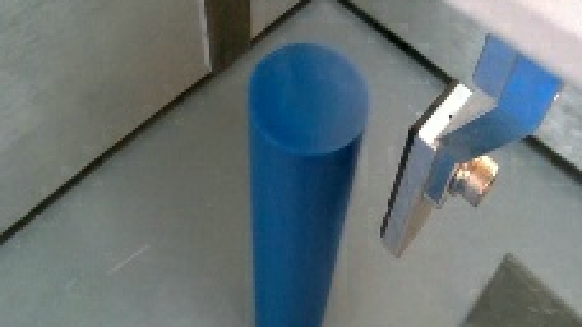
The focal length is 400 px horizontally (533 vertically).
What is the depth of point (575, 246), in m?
0.287
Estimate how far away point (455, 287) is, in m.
0.269
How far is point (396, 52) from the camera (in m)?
0.379
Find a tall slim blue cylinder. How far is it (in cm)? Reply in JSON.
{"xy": [307, 100], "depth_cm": 12.8}
